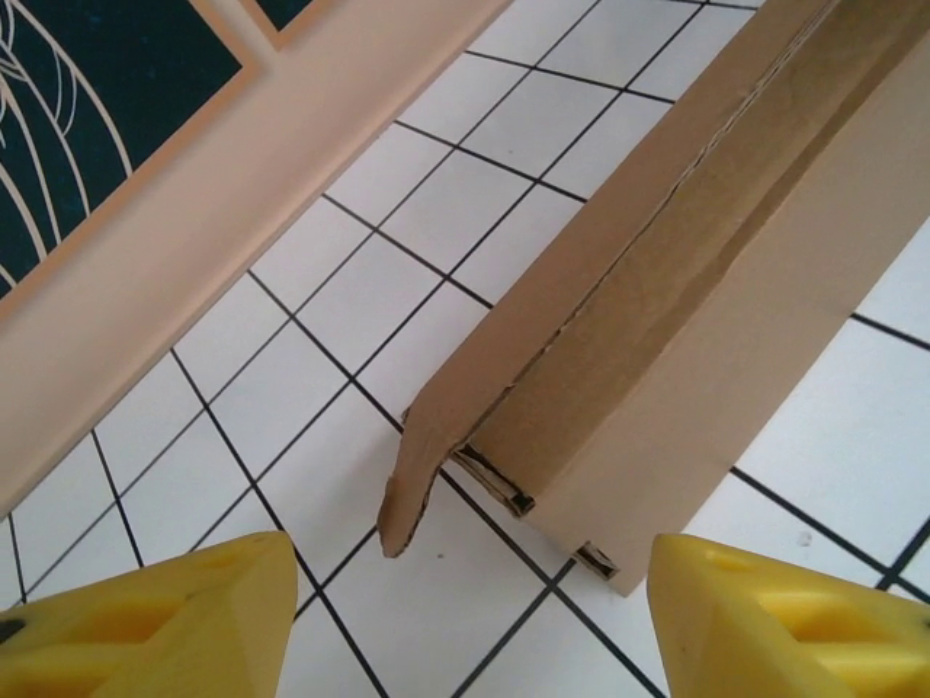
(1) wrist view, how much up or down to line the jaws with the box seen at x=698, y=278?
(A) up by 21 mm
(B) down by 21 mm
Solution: (A)
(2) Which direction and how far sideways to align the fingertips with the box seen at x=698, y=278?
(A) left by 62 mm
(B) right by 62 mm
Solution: (B)
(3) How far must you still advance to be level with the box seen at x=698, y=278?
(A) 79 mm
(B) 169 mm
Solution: (A)
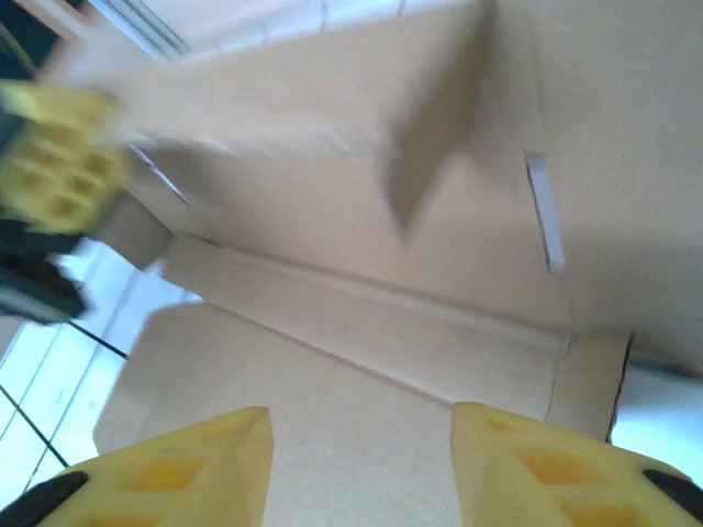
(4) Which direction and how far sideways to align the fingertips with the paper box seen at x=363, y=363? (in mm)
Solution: right by 4 mm
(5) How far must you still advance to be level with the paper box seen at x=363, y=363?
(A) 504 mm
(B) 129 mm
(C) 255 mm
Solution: (B)
